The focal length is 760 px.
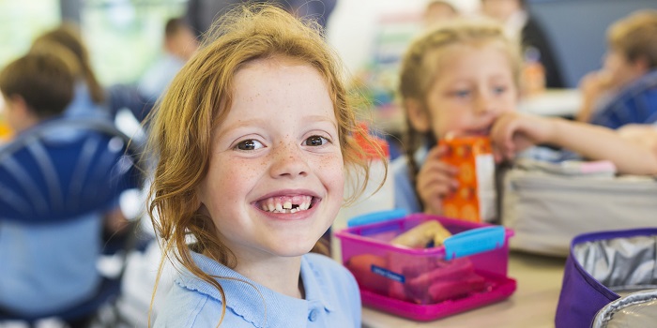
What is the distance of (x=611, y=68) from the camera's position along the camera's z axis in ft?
11.0

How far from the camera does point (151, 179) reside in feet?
3.35

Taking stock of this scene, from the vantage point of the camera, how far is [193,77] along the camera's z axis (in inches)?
37.5

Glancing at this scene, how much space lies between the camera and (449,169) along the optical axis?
1.41 m

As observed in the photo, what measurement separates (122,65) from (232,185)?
504cm

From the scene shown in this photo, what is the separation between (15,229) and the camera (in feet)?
6.97

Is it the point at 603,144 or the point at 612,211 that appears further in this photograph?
the point at 603,144

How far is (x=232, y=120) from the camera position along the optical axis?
0.92m

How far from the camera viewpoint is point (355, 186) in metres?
1.22

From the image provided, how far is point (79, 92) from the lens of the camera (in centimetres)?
309

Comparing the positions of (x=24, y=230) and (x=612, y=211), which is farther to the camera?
(x=24, y=230)

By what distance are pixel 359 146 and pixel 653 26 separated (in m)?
2.55

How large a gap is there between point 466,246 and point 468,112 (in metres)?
0.57

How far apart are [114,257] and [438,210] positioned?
4.70 feet

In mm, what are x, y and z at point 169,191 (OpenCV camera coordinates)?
(-198, 35, 941)

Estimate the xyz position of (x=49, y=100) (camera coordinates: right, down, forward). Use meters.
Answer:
(-0.93, -0.21, 2.50)

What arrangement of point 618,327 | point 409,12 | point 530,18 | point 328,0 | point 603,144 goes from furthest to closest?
point 409,12, point 530,18, point 328,0, point 603,144, point 618,327

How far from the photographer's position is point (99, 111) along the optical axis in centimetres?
324

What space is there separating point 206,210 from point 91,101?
240cm

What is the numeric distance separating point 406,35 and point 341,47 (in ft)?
1.87

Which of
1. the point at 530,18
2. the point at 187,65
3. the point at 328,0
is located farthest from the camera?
the point at 530,18

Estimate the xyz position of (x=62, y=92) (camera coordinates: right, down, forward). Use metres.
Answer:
(-0.88, -0.24, 2.51)
